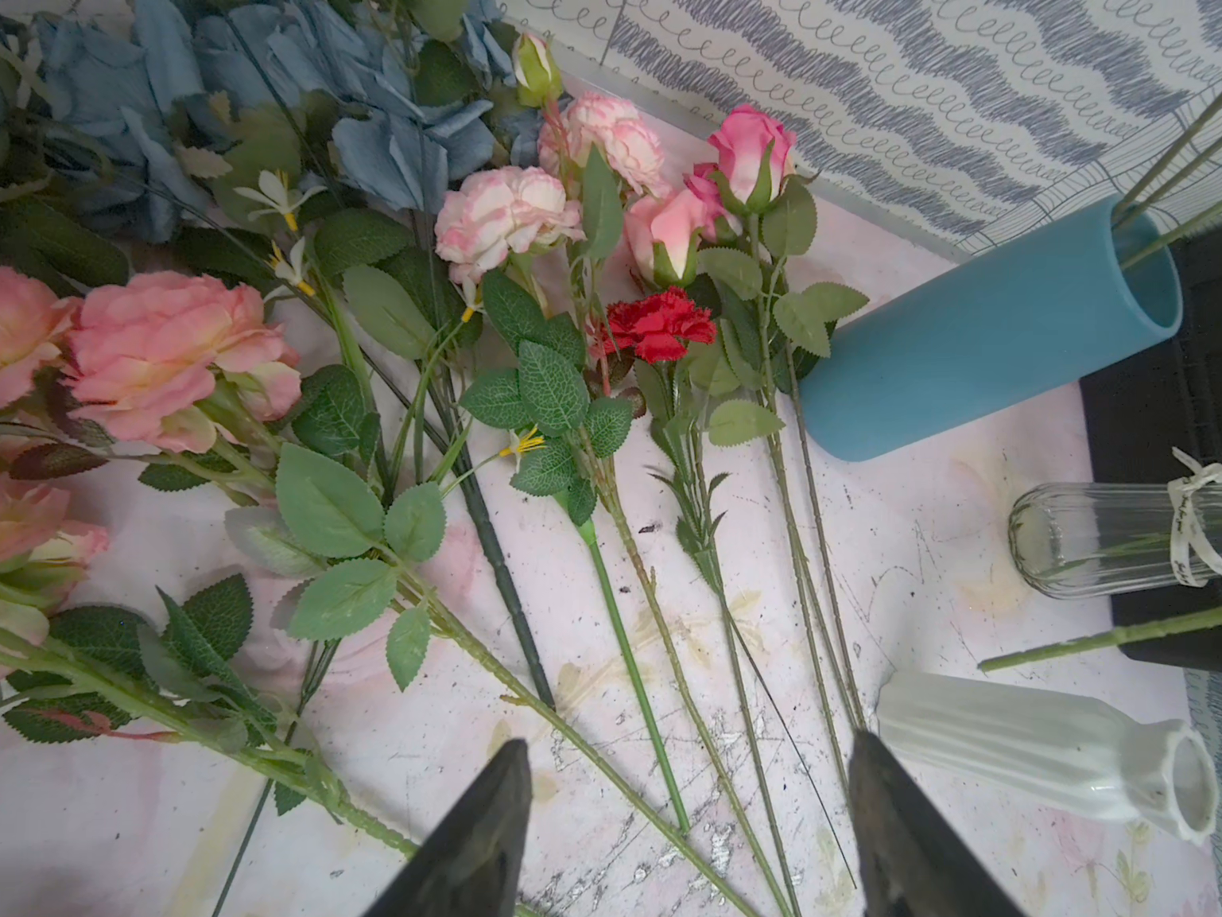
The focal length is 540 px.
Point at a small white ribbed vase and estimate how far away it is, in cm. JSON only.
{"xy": [1049, 744], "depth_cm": 29.5}
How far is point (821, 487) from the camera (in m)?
0.421
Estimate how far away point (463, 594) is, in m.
0.287
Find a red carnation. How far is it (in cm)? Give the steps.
Pixel: (657, 323)
Opposite edges: (605, 343), (710, 313)
Size in the image = sqrt((710 - 605)^2 + (343 - 313)^2) = 109 px
True size ≈ 6.4 cm
Depth = focal length * true size / size in the image = 540 * 6.4 / 109 = 31.7 cm
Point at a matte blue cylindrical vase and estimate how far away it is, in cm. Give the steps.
Pixel: (1038, 312)
Opposite edges: (956, 268), (1016, 402)
Size in the image = sqrt((1016 - 956)^2 + (402 - 268)^2) = 147 px
True size ≈ 8.0 cm
Depth = focal length * true size / size in the image = 540 * 8.0 / 147 = 29.4 cm
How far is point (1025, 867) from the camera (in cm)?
44.9
